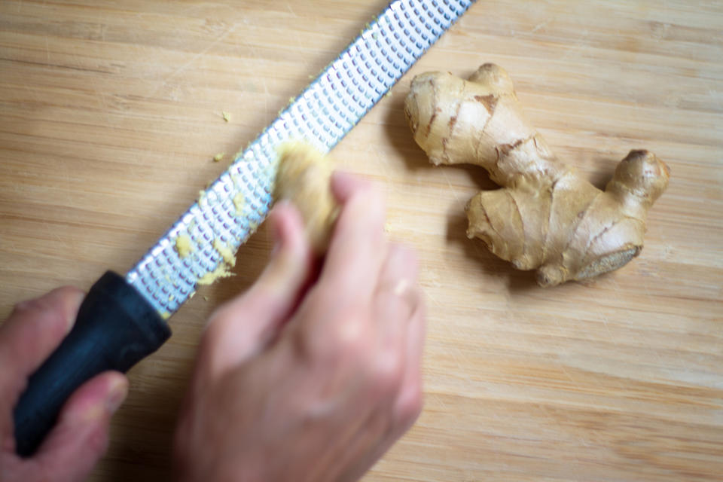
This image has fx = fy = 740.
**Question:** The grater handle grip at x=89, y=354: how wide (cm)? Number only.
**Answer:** 3.1

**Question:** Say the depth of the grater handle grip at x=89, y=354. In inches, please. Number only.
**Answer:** 13.3

